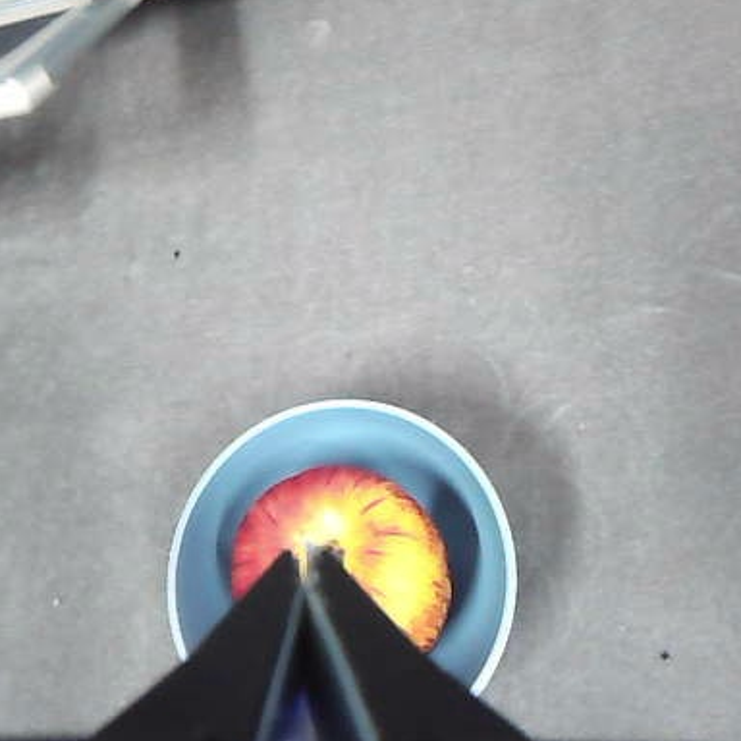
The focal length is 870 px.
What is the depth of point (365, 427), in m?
0.315
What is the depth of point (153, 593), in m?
0.369
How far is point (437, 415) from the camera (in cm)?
35.2
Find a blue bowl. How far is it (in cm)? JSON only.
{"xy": [390, 440], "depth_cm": 31.7}
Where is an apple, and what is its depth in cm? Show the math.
Pixel: (346, 508)
Edge pixels: (245, 517), (447, 574)
Apparent span = sqrt((447 - 245)^2 + (574 - 517)^2) = 210 px
True span: about 7.0 cm
Depth = focal length * true span / apparent span = 870 * 7.0 / 210 = 29.0 cm
